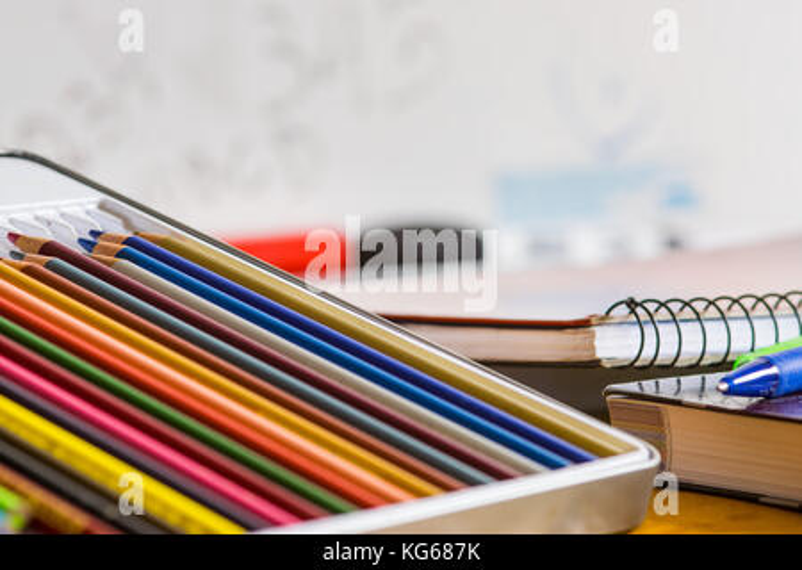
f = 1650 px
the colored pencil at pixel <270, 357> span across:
0.006 m
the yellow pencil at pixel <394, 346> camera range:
0.378 m
